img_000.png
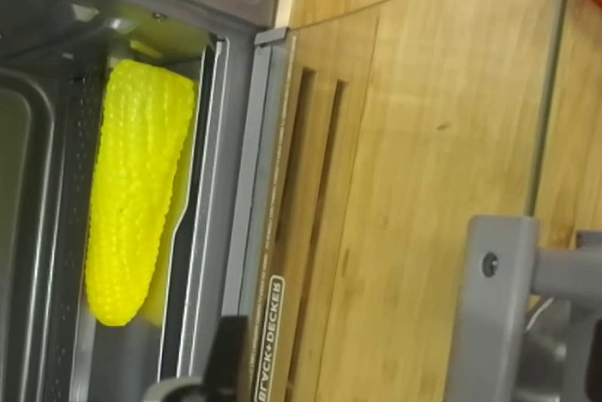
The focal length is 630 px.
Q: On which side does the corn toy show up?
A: Left.
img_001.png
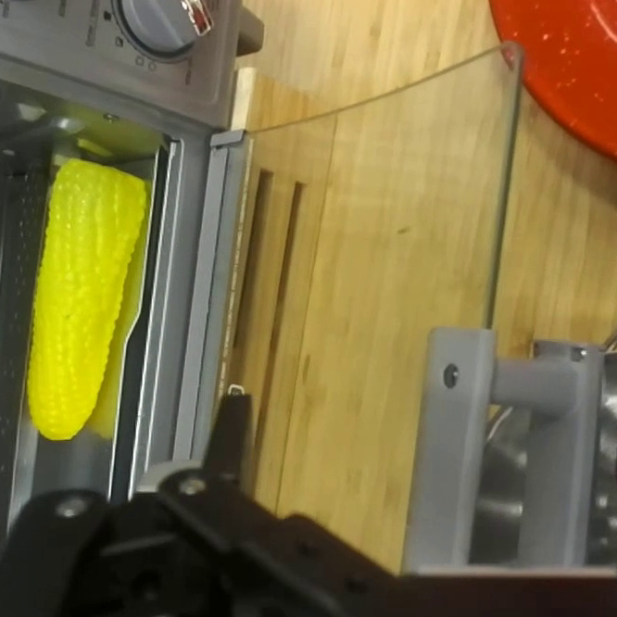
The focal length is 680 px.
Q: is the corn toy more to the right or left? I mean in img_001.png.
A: Left.
